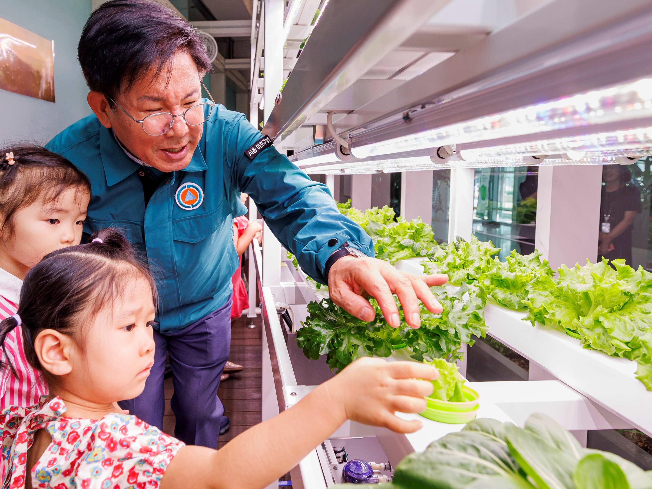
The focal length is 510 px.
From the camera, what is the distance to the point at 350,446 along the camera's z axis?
6.93 ft

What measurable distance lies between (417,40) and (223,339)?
1.83m

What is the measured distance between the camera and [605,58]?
1.23 ft

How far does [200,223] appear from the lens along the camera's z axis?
1870 millimetres

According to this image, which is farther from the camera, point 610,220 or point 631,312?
point 610,220

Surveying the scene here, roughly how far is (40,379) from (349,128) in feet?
3.75

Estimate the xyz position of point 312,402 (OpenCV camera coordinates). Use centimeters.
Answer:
(-2, 25, 79)

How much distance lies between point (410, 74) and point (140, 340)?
791mm

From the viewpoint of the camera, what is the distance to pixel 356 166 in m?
2.52

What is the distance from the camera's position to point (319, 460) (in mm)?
1143

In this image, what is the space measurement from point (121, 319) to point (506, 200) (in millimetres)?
2895

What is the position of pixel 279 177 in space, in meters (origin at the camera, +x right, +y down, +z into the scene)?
(-0.15, -0.22, 1.69)

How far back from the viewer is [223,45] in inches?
396

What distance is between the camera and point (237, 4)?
26.4ft

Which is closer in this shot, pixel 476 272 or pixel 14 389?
pixel 14 389

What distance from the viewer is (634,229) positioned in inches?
90.7

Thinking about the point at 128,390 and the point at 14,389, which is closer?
the point at 128,390

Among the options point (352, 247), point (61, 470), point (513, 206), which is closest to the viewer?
point (61, 470)

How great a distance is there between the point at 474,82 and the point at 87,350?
93cm

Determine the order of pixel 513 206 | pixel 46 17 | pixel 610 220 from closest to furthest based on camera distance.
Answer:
pixel 610 220 < pixel 513 206 < pixel 46 17

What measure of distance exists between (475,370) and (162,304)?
2084 millimetres

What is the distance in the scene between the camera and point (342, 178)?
7427 mm

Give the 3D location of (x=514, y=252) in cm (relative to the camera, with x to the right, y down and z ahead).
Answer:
(76, 3, 205)
